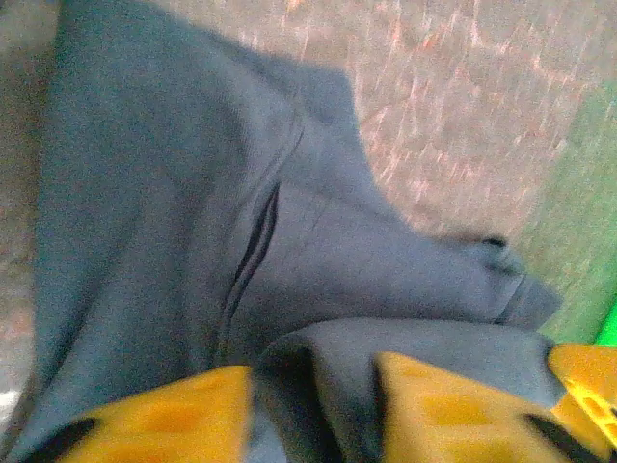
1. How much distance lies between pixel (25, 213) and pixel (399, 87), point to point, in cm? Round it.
About 14 cm apart.
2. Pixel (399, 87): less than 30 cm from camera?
Yes
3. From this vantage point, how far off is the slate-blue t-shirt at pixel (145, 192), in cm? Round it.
Its depth is about 12 cm.
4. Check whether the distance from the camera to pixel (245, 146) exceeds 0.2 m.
No
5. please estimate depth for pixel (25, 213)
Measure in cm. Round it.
Somewhere near 10 cm.
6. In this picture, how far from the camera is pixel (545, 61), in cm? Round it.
The depth is 21 cm.
